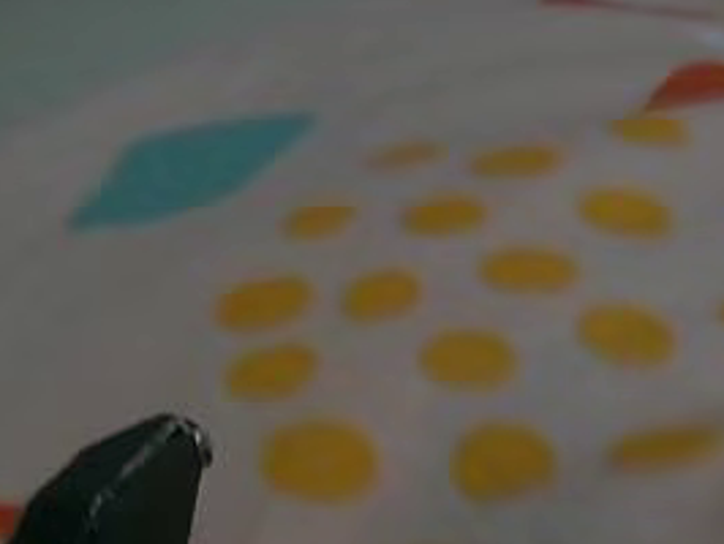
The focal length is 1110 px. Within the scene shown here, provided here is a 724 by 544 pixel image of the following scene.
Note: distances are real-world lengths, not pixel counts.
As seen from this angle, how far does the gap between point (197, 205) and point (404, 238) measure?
59mm

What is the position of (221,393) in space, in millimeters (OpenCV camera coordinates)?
(-24, 22, 198)

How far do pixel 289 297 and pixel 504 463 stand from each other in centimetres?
6.0

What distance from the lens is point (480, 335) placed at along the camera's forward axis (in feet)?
0.634

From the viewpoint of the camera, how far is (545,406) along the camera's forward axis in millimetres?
180

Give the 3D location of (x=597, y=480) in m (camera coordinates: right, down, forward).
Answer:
(0.036, 0.032, 0.167)

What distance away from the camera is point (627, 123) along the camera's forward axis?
23.9 cm

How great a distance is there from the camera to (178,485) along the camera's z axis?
0.107m

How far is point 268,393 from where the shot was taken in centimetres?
19.5

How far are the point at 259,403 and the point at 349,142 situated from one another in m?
0.094

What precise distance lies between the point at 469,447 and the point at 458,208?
6.4 cm

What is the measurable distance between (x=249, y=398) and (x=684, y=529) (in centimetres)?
7.8

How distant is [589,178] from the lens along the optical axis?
0.223 metres

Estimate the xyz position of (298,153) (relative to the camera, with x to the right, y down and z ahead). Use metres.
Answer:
(-0.015, -0.028, 0.269)

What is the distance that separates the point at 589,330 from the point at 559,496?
36 millimetres

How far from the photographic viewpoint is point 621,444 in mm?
172

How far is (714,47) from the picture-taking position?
0.288 metres

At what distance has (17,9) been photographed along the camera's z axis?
91.3 cm
